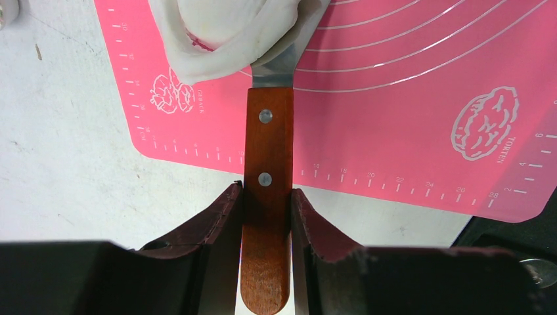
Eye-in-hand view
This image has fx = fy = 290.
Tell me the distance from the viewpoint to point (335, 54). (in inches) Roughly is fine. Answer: Approximately 6 inches.
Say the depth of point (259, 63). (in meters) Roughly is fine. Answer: Approximately 0.14 meters.
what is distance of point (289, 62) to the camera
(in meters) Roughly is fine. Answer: Approximately 0.14 meters.
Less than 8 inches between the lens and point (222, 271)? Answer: Yep.
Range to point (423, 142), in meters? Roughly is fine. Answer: Approximately 0.18 meters.
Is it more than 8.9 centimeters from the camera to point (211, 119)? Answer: Yep.
